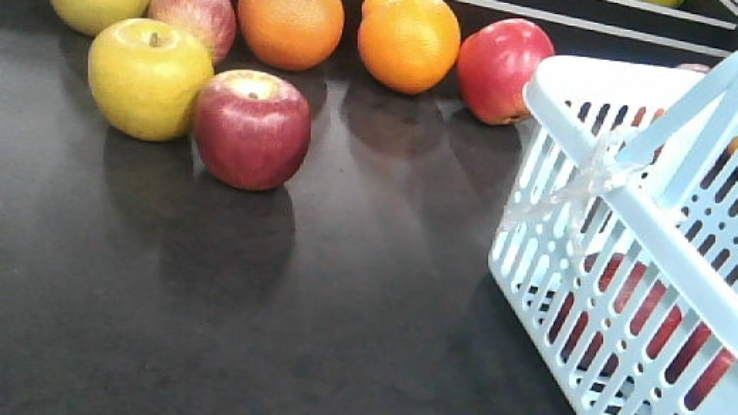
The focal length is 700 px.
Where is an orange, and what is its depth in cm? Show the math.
Location: (291, 30)
Opposite edges: (241, 31), (341, 31)
Apparent size = 341 - 241 = 100 px
Real size ≈ 8.7 cm
Distance from the camera = focal length * real size / apparent size = 700 * 8.7 / 100 = 60.9 cm
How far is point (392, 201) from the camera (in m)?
0.56
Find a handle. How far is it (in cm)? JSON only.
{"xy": [727, 87], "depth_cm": 30.5}
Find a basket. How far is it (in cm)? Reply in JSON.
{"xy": [701, 272], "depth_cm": 31.1}
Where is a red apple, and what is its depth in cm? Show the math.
Location: (253, 120)
Opposite edges: (251, 70), (251, 189)
Apparent size = 189 - 70 = 119 px
Real size ≈ 8.2 cm
Distance from the camera = focal length * real size / apparent size = 700 * 8.2 / 119 = 48.2 cm
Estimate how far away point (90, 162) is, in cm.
48.0
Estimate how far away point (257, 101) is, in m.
0.47
